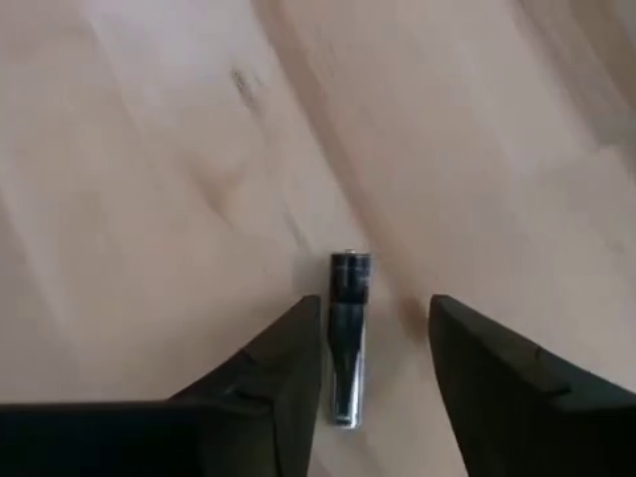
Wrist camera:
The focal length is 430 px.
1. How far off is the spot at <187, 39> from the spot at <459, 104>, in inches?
3.0 inches.
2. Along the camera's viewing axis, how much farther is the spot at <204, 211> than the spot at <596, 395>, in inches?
2.4 inches.
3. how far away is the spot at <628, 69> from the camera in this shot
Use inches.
4.2 inches.
